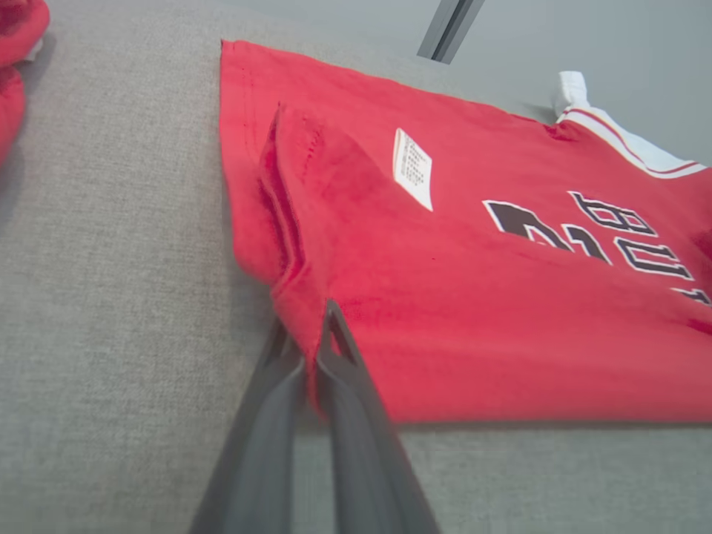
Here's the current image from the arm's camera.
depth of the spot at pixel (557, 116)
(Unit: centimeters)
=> approx. 33.3 centimeters
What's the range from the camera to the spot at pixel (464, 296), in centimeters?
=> approx. 15.7 centimeters
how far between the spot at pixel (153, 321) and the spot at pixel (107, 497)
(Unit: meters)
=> approx. 0.052 meters
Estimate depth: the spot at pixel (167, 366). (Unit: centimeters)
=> approx. 10.8 centimeters
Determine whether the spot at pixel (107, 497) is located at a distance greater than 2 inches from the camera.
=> yes
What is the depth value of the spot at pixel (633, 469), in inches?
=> approx. 6.0 inches
